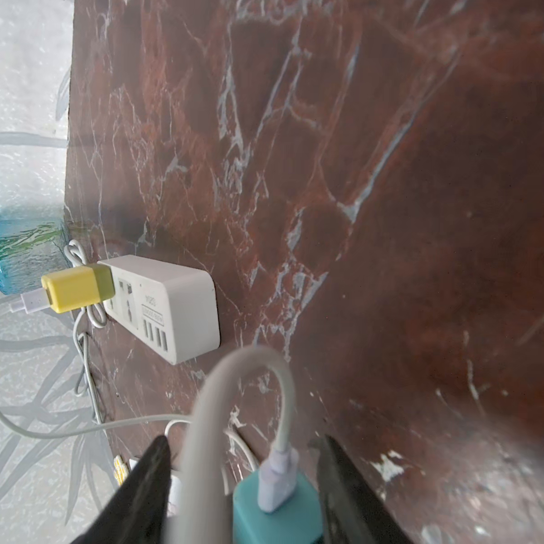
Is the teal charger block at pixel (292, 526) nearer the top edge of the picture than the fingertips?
no
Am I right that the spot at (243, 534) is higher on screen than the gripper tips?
no
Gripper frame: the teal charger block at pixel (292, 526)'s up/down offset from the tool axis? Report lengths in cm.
1.8 centimeters down
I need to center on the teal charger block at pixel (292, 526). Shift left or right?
right
